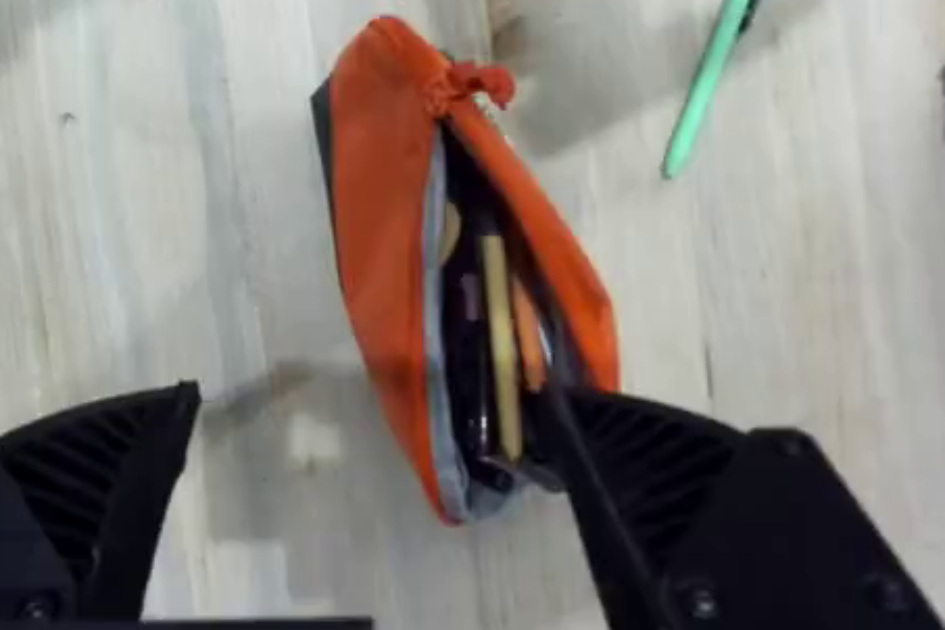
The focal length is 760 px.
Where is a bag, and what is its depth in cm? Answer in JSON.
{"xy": [472, 291], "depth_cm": 36.2}
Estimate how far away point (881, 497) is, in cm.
39.8
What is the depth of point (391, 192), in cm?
32.6
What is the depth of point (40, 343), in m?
0.397
